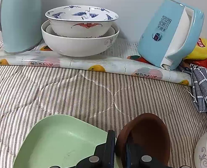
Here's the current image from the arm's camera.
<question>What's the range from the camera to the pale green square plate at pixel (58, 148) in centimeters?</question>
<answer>16.0 centimeters.</answer>
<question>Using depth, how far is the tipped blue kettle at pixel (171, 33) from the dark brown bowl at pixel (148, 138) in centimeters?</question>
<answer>27.0 centimeters.</answer>
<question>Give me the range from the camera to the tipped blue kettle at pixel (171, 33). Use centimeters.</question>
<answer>27.2 centimeters.</answer>
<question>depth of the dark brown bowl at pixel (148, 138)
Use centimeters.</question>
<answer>11.6 centimeters.</answer>
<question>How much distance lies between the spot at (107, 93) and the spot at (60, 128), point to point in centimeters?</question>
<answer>12.3 centimeters.</answer>
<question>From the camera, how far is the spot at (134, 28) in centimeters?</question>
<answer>41.0 centimeters.</answer>
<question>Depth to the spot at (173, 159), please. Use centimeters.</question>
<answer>18.6 centimeters.</answer>
